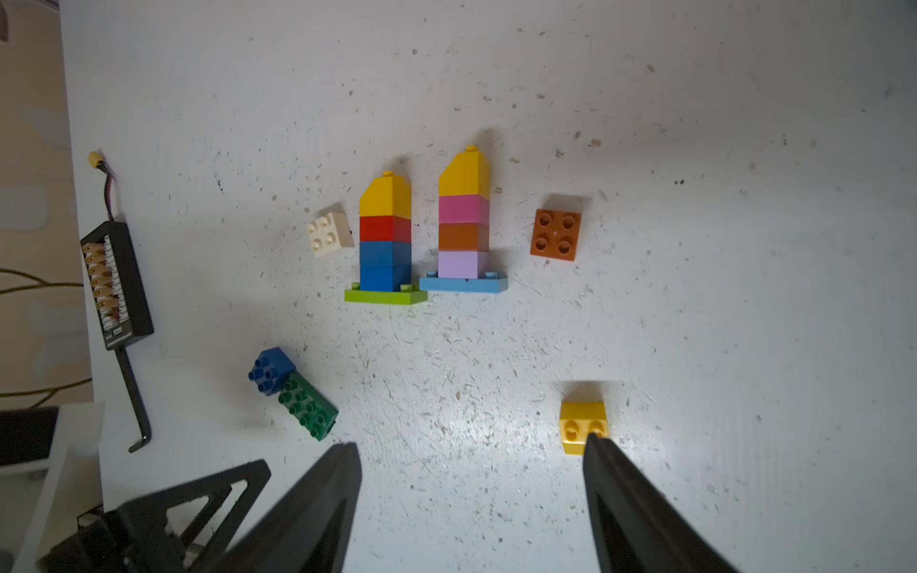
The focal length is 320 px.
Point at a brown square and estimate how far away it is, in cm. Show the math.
Pixel: (555, 234)
Edges: (533, 231), (578, 237)
Size in pixels = √((578 - 533)² + (237 - 231)²) = 45 px
Physical size ≈ 3.2 cm
Depth = focal length × physical size / size in pixels = 320 × 3.2 / 45 = 22.8 cm
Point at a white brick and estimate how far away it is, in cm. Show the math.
Pixel: (329, 234)
Edges: (309, 239), (348, 227)
Size in pixels = √((348 - 309)² + (239 - 227)²) = 41 px
Physical size ≈ 3.8 cm
Depth = focal length × physical size / size in pixels = 320 × 3.8 / 41 = 29.7 cm
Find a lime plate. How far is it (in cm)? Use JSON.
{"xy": [386, 298], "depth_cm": 26.1}
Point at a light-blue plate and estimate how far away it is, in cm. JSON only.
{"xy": [464, 286], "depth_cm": 23.8}
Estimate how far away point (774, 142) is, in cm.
20.7
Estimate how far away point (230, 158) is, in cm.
35.2
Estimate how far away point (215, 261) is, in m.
0.364
